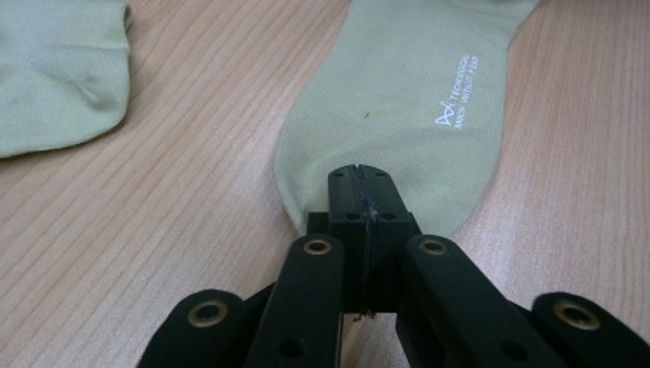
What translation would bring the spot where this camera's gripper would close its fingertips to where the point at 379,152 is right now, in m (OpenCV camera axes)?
(0.008, -0.018, -0.006)

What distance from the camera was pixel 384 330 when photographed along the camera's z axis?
95 mm

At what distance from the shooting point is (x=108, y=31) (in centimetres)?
14.7

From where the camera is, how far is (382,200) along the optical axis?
0.277 feet

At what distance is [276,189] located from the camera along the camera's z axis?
11.4cm

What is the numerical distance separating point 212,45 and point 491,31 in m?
0.131

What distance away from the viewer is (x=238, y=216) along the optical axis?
0.113 meters

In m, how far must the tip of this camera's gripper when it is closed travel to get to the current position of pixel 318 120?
0.034

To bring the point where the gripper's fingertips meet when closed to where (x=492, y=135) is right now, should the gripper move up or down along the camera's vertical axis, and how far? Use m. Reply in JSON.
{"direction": "up", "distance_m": 0.026}

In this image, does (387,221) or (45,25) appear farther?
(45,25)

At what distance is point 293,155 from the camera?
107mm

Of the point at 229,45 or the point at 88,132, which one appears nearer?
the point at 88,132

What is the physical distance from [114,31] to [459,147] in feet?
0.512

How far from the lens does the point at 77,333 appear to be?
0.095 m

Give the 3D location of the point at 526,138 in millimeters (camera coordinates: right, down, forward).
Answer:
(79, -18, 130)

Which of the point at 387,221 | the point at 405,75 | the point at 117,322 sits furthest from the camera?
the point at 405,75

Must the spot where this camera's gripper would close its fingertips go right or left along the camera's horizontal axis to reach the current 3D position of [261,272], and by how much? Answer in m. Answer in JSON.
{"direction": "left", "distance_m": 0.030}

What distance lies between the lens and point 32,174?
0.121 metres

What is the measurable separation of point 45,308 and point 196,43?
12.0cm

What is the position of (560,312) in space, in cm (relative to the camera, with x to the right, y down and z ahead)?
(4.0, 2.2, 5.6)

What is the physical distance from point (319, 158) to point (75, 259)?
0.278 feet

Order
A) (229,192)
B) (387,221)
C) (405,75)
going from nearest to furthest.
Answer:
(387,221) < (229,192) < (405,75)

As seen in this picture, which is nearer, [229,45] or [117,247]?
[117,247]

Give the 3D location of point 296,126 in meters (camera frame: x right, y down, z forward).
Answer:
(-0.011, -0.022, 0.125)

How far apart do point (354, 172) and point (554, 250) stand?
7.1cm

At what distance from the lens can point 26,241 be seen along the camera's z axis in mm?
109

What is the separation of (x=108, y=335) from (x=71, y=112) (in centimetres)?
8.8
